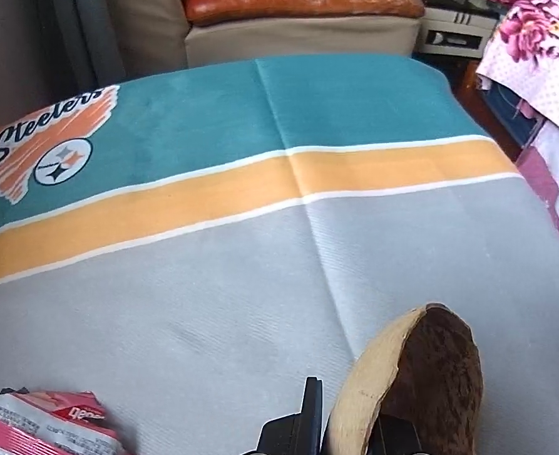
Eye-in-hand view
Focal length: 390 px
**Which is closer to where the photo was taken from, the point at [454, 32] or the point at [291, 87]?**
The point at [291, 87].

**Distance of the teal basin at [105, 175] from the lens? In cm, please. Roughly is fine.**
Teal basin not found.

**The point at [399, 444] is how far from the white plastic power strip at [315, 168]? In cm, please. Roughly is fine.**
Can't see any white plastic power strip.

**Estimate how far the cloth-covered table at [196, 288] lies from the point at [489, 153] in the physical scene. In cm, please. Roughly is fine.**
Approx. 27 centimetres.

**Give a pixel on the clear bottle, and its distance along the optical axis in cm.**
Not in the image.

